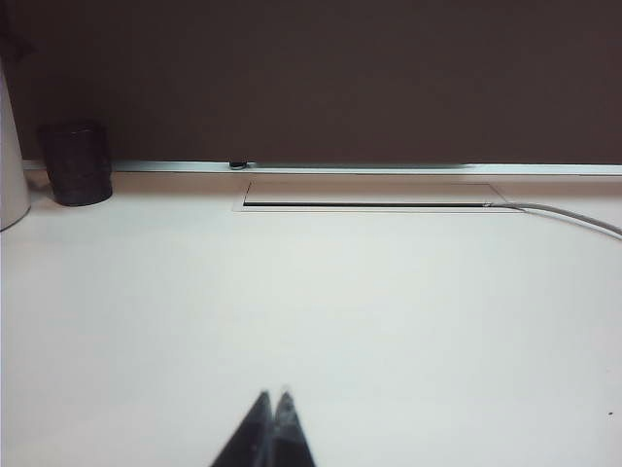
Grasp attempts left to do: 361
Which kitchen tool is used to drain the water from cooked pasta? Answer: A colander
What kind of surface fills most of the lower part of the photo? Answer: A white tabletop or desk
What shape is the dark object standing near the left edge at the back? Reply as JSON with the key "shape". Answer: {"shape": "cylinder"}
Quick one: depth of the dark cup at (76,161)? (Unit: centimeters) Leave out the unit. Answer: 57.6
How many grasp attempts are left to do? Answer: 361 grasp attempts
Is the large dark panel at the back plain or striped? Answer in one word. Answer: Plain
